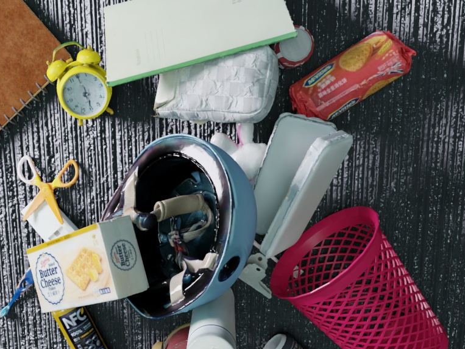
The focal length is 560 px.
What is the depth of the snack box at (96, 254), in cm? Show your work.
Edge pixels: (33, 280), (140, 252)
Real size ≈ 15.7 cm
Size in pixels = √((140 − 33)² + (280 − 252)²) = 111 px
Distance = focal length × real size / size in pixels = 560 × 15.7 / 111 = 79.2 cm
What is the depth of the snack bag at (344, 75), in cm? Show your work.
Edge pixels: (295, 110), (403, 43)
Real size ≈ 18.2 cm
Size in pixels = √((403 − 295)² + (110 − 43)²) = 127 px
Distance = focal length × real size / size in pixels = 560 × 18.2 / 127 = 80.3 cm
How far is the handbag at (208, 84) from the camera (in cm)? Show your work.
Edge pixels: (153, 109), (279, 76)
Real size ≈ 18.2 cm
Size in pixels = √((279 − 153)² + (109 − 76)²) = 130 px
Distance = focal length × real size / size in pixels = 560 × 18.2 / 130 = 78.4 cm
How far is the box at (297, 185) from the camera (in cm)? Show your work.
Edge pixels: (332, 123), (259, 250)
Real size ≈ 21.5 cm
Size in pixels = √((332 − 259)² + (250 − 123)²) = 146 px
Distance = focal length × real size / size in pixels = 560 × 21.5 / 146 = 82.5 cm
